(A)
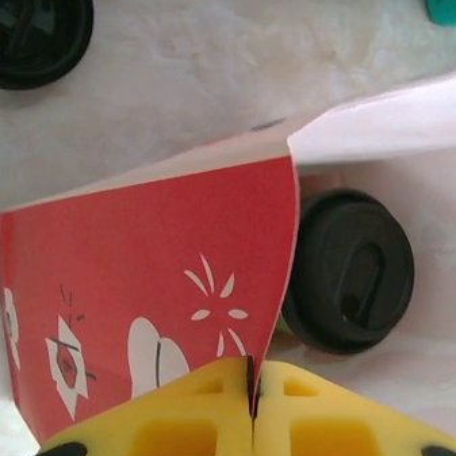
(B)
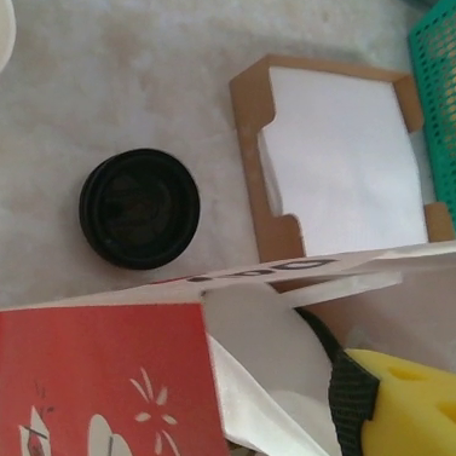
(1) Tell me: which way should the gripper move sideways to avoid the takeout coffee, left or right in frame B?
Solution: Right.
